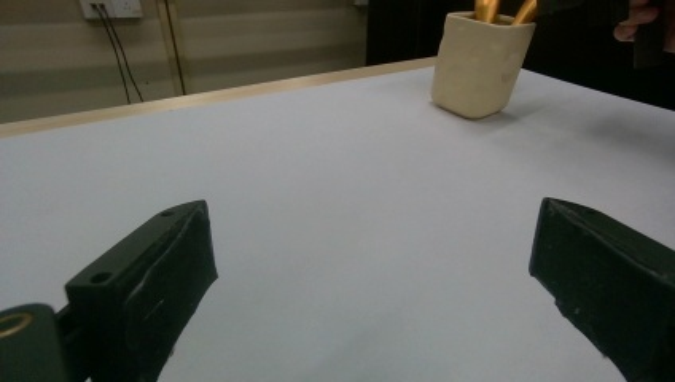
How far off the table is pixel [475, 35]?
It's 9.5 centimeters up.
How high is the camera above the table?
It's 16.8 centimeters up.
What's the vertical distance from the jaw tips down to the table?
I'd estimate 9.6 centimeters.
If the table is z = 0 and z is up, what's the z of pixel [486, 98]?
It's 2.9 centimeters up.
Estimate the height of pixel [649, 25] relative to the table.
Its height is 11.8 centimeters.
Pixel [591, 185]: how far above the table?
It's 0.0 centimeters up.
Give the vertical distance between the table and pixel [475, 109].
Its height is 1.6 centimeters.
